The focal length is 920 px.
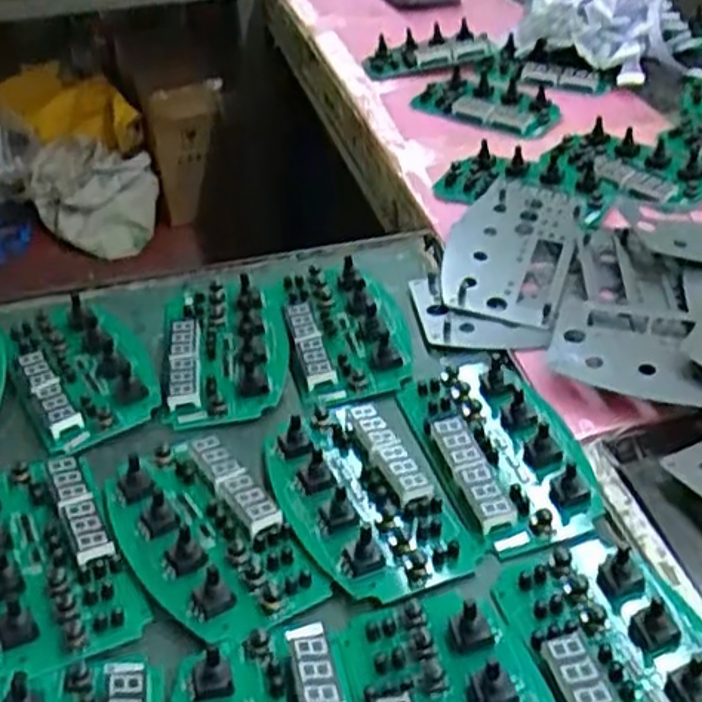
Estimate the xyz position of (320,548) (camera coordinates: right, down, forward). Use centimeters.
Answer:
(-1.6, 10.5, 49.6)

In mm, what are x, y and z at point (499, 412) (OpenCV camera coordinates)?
(92, 38, 572)

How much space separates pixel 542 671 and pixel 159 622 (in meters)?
0.188

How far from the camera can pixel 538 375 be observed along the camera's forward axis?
1.999 feet

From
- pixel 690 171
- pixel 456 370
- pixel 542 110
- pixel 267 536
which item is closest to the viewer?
pixel 267 536

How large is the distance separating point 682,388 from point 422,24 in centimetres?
70.4

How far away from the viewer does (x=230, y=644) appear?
452 mm

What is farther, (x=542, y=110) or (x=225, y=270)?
(x=542, y=110)

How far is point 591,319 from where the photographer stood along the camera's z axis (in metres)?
0.633

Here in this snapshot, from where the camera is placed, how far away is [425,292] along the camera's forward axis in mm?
687

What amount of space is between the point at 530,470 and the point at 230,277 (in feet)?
0.933

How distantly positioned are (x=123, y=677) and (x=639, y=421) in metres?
0.335

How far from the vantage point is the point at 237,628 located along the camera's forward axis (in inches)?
18.09

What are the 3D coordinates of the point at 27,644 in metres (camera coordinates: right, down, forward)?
(-0.158, 0.143, 0.452)

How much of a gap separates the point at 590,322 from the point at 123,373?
0.316 m

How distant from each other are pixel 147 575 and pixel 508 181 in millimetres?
480

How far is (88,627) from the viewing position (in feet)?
1.496

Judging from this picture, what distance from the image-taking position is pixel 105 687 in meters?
0.424

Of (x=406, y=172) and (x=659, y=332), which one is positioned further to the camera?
(x=406, y=172)

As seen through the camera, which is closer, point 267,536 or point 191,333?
point 267,536

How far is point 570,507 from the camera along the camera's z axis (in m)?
0.515

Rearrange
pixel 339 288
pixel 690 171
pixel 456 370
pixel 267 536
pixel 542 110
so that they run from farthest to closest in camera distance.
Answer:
pixel 542 110
pixel 690 171
pixel 339 288
pixel 456 370
pixel 267 536

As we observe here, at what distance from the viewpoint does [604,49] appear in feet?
3.250
